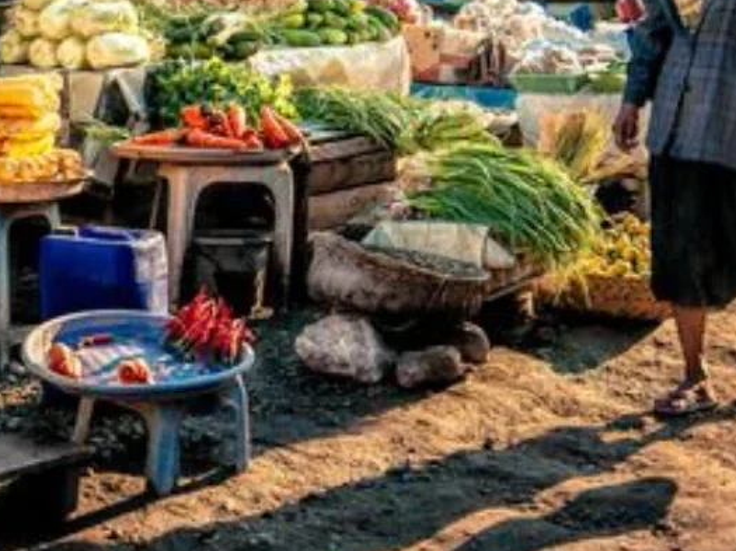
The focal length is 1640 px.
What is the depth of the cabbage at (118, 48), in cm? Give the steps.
Edge pixels: (84, 53), (151, 47)
True size ~ 30.3 cm
Size in pixels = sqrt((151 - 84)**2 + (53 - 47)**2) = 67 px
Depth = focal length * true size / size in pixels = 1640 * 30.3 / 67 = 741.7 cm
